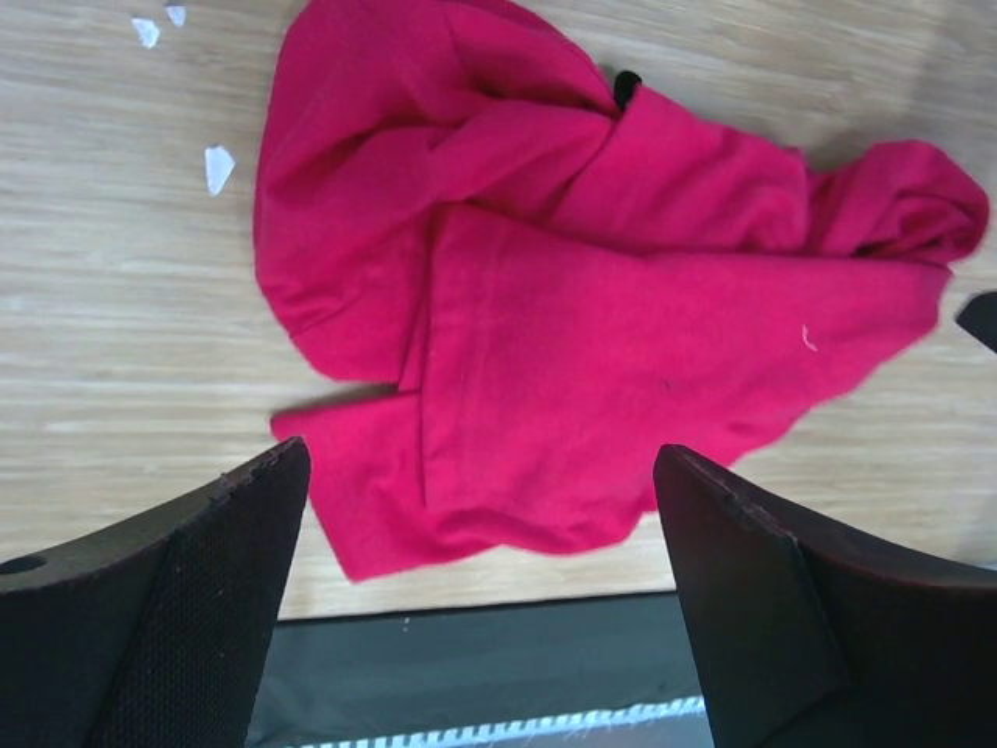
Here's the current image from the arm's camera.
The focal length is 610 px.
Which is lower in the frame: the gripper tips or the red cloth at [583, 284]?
In the frame, the gripper tips appear lower than the red cloth at [583, 284].
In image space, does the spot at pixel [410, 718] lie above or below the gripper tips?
The spot at pixel [410, 718] appears below the gripper tips in the camera image.
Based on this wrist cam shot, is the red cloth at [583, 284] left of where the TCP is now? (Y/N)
N
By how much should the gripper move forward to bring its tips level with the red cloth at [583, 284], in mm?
Around 76 millimetres forward.
